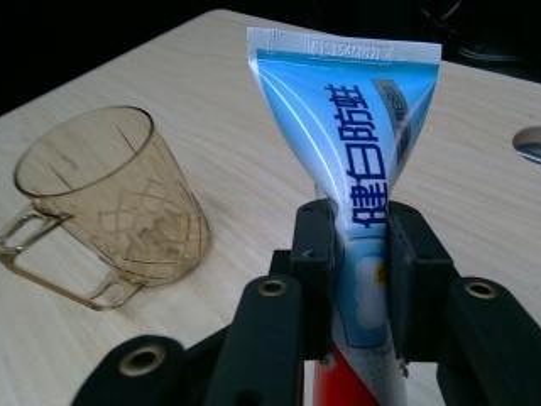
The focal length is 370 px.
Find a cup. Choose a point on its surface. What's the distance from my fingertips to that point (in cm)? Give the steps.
Where the fingertips would meet: pixel (348, 224), depth ≈ 11.2 cm
Cup: pixel (109, 203), depth ≈ 19.2 cm
Forward = object depth − fingertip depth = 19.2 − 11.2 = 8.0 cm
Right of the fingertips ≈ -11.9 cm
Down from the fingertips ≈ -0.6 cm
Total distance = √(forward² + right² + down²) = √(8.0² + (-11.9)² + (-0.6)²) = 14.4 cm
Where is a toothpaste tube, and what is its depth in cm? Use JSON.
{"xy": [354, 127], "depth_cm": 9.7}
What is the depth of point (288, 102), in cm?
10.0
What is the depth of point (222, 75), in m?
0.45
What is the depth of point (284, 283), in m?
0.07
